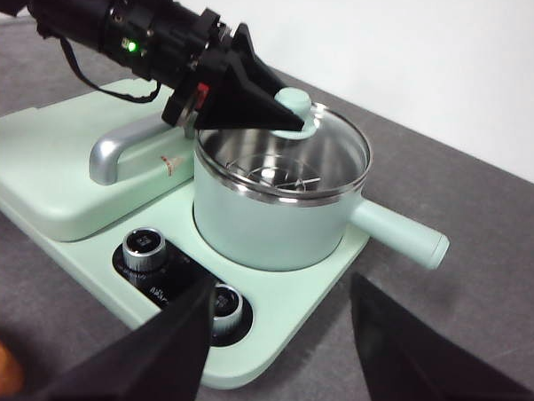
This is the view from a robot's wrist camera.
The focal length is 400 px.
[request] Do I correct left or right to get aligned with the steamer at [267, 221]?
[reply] Left.
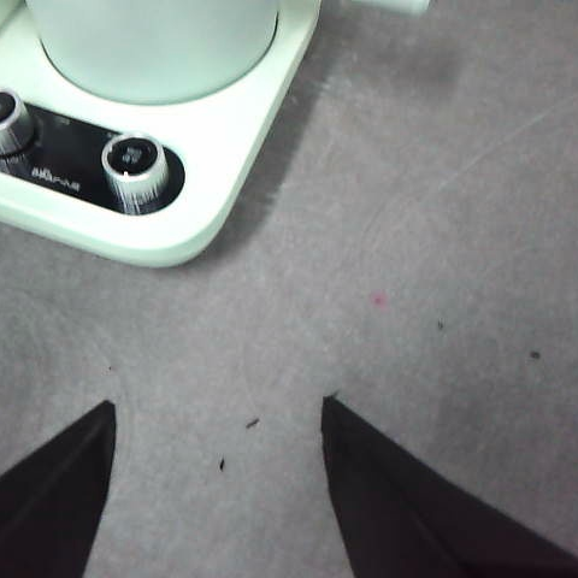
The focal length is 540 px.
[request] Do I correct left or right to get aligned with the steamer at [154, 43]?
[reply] Left.
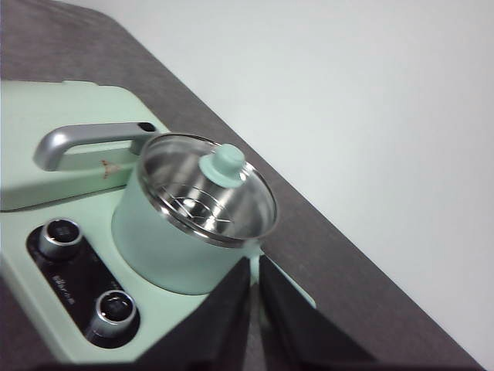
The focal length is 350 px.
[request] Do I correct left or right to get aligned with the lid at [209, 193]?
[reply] Left.
